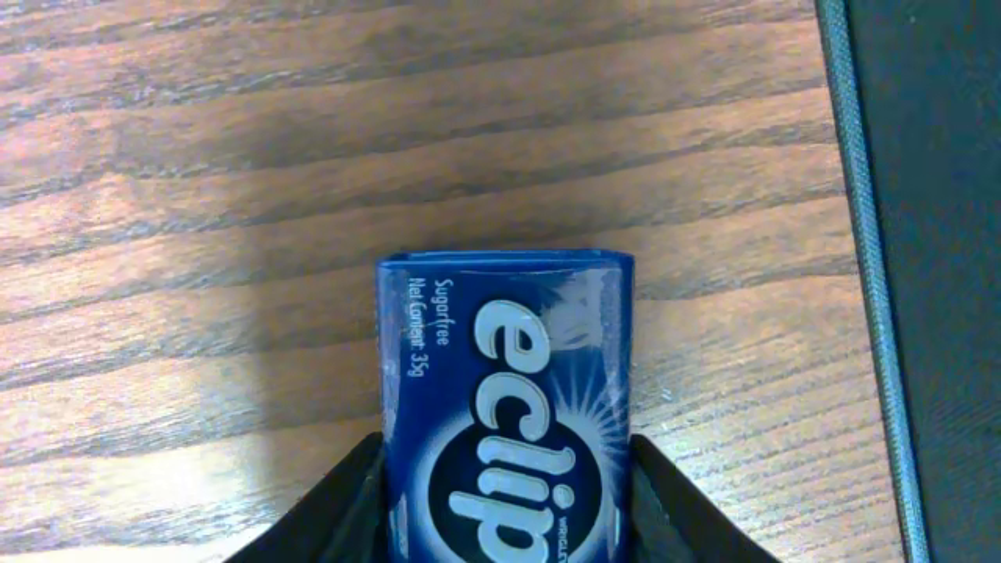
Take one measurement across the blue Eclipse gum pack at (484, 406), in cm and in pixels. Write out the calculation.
Actual size ≈ 3.7 cm
Endpoints: (383, 406), (627, 406)
Apparent size = 627 - 383 = 244 px
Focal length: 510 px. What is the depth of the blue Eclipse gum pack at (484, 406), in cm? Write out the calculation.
Distance from the camera = focal length × actual size / apparent size = 510 × 3.7 / 244 = 7.7 cm
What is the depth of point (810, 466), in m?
0.107
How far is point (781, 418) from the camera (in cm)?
10.5
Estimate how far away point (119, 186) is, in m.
0.087
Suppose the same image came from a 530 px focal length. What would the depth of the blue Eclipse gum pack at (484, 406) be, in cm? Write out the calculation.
Distance from the camera = focal length × actual size / apparent size = 530 × 3.7 / 244 = 8.0 cm
